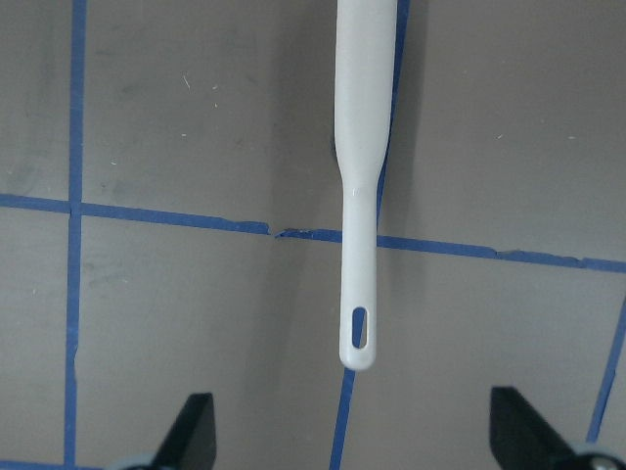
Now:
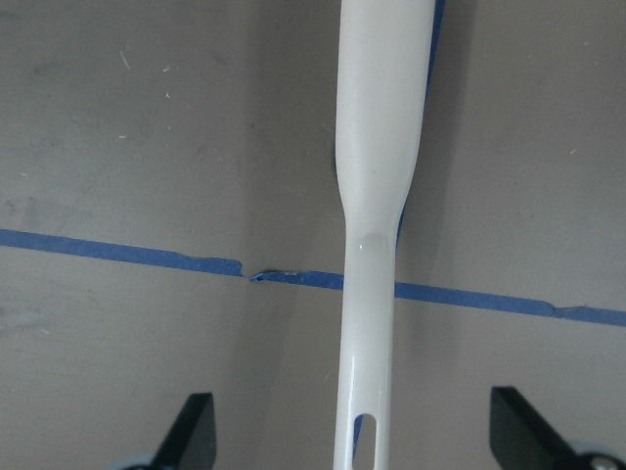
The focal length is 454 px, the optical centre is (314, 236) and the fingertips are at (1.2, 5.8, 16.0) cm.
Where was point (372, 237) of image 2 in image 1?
[360, 190]
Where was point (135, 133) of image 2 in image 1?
[193, 132]
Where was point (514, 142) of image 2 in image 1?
[457, 132]
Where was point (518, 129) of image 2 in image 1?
[460, 123]
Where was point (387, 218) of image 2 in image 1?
[370, 178]
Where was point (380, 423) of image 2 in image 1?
[369, 313]
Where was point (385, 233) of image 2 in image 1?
[369, 187]
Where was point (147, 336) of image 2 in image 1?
[199, 282]
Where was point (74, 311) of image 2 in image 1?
[146, 265]
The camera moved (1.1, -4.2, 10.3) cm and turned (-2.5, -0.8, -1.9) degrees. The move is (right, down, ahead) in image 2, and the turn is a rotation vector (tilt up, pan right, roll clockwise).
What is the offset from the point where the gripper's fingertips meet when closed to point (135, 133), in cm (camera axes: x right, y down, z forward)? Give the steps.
Same point in image 1: (193, 132)
Lens distortion: small
With the camera's turn undone = (193, 132) rotated by (2.5, 0.8, 1.9) degrees = (202, 107)
Shift in x = 202 − 135 = 67 px
Pixels from centre = 202 − 314 = -112 px
Depth = (focal length × move right − pixels from centre × move ahead) ÷ shift = (454 × 1.1 − (-112) × 10.3) ÷ 67 = (499.4 − (-1153.6)) ÷ 67 = 1653 ÷ 67 = 24.7 cm
Right of the camera = (x − centre x) × depth ÷ focal length = (135 − 314) × 24.7 ÷ 454 = -9.7 cm
Down from the camera = (y − centre y) × depth ÷ focal length = (133 − 236) × 24.7 ÷ 454 = -5.6 cm
From the fingertips = (right, down, depth) − fingertips = (-9.7, -5.6, 24.7) − (1.2, 5.8, 16.0) = (-10.9, -11.4, 8.7) cm
Would the fingertips close on that exact spot? no
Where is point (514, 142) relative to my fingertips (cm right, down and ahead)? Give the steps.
Same point in image 1: (457, 132)
Lens distortion: small
With the camera's turn undone = (457, 132) rotated by (2.5, 0.8, 1.9) degrees = (469, 115)
Shift in x = 469 − 514 = -45 px
Pixels from centre = 469 − 314 = 155 px
Depth = (focal length × move right − pixels from centre × move ahead) ÷ shift = (454 × 1.1 − 155 × 10.3) ÷ (-45) = (499.4 − 1596.5) ÷ (-45) = -1097.1 ÷ (-45) = 24.4 cm
Right of the camera = (x − centre x) × depth ÷ focal length = (514 − 314) × 24.4 ÷ 454 = 10.7 cm
Down from the camera = (y − centre y) × depth ÷ focal length = (142 − 236) × 24.4 ÷ 454 = -5.1 cm
From the fingertips = (right, down, depth) − fingertips = (10.7, -5.1, 24.4) − (1.2, 5.8, 16.0) = (9.5, -10.9, 8.4) cm
Would the fingertips close on that exact spot? no
